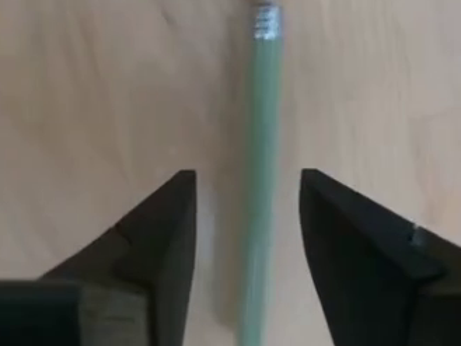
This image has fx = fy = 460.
The gripper should point straight at the green handle. How far must it move in each in-plane direction?
Answer:
Right 0.007 metres and up 0.028 metres.
Suppose you drive the end effector forward by 0.02 metres. Would you still come up short of the green handle?
Answer:
Yes.
